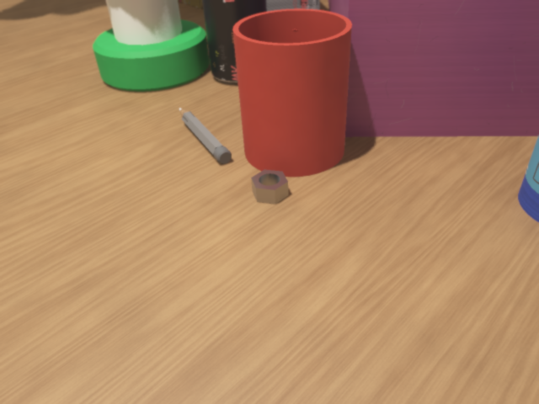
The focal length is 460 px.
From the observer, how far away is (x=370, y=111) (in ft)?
1.01

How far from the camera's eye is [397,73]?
290 millimetres

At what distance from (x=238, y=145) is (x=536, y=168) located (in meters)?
0.18

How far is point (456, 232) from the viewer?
0.777 ft

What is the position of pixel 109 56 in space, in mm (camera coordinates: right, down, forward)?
(-134, -122, 384)

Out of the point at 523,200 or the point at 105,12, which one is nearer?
the point at 523,200

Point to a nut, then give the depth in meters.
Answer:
(272, 191), 0.258 meters

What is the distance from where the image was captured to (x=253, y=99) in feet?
0.86

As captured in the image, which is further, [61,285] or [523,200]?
[523,200]

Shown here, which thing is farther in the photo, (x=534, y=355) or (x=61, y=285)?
(x=61, y=285)

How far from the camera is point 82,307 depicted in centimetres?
20.9

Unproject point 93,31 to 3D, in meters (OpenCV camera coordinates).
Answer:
(-0.212, -0.205, 0.549)

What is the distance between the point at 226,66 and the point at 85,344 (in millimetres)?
267

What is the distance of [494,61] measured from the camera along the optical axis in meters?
0.28

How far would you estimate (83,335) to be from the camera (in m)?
0.20

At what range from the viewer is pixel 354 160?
29.6 centimetres

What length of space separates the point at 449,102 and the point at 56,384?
271 millimetres

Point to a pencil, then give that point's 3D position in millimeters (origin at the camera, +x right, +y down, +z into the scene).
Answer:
(206, 137), at (-42, -44, 310)

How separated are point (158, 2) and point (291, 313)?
0.30 m
